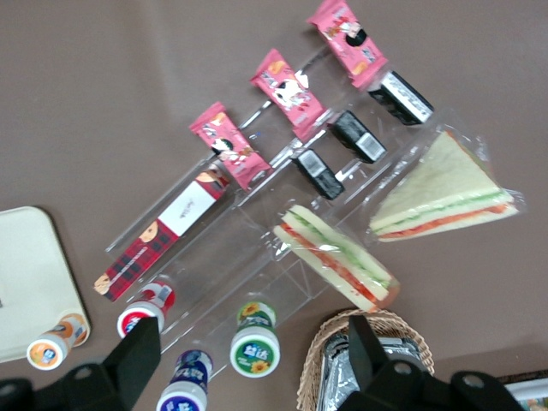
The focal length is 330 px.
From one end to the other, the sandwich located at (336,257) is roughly 6.0 inches.
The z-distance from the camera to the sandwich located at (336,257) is 14.2 inches.
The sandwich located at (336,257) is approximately 2.0 inches in width.
